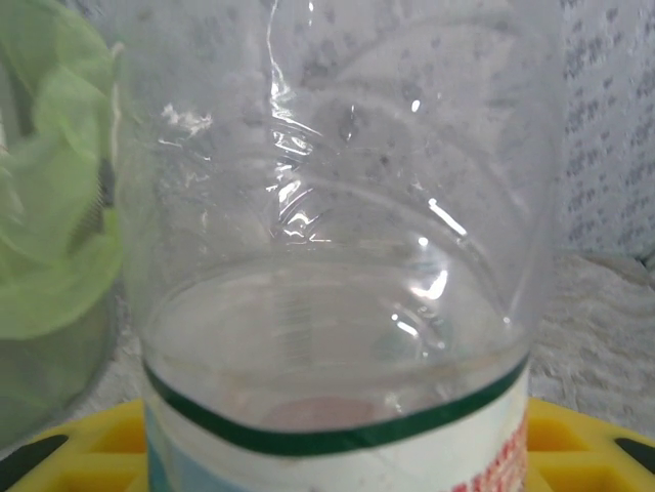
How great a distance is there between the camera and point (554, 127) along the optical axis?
51.5 centimetres

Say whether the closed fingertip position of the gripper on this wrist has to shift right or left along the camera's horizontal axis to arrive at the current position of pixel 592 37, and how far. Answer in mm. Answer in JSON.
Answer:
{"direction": "right", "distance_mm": 281}

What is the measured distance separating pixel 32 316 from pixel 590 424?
230 mm

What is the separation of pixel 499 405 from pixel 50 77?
0.227 m

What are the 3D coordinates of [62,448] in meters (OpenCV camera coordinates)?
(-0.041, 0.031, 0.061)

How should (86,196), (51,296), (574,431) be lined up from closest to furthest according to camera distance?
(574,431), (86,196), (51,296)

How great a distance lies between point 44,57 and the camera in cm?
26.1

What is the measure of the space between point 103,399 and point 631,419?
610 millimetres

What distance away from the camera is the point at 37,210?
0.161 meters

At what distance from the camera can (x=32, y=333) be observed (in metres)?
0.202

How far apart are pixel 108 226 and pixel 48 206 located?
0.071m

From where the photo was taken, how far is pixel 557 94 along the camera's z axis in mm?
479

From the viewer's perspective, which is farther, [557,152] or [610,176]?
[610,176]

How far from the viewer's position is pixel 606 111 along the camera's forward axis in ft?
1.674

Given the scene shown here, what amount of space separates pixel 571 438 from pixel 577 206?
692 mm

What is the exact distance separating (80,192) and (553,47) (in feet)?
1.562

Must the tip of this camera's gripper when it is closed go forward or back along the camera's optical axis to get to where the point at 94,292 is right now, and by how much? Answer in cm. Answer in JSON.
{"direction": "forward", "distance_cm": 13.4}

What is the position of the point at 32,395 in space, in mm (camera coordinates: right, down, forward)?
(-221, 109, 293)

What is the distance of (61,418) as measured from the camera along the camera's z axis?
0.341m

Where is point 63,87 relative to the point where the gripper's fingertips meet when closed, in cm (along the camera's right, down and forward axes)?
(-12.6, -10.9, 9.1)

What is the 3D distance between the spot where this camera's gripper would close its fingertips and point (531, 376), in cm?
50.2

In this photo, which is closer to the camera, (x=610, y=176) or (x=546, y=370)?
(x=546, y=370)

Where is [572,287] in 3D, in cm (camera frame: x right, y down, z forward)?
(38.7, 6.6, 64.2)

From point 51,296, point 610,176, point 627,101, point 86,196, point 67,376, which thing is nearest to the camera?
point 86,196

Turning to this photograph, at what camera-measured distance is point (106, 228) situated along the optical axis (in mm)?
231

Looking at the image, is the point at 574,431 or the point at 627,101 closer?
the point at 574,431

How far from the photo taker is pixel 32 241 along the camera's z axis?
16.7 cm
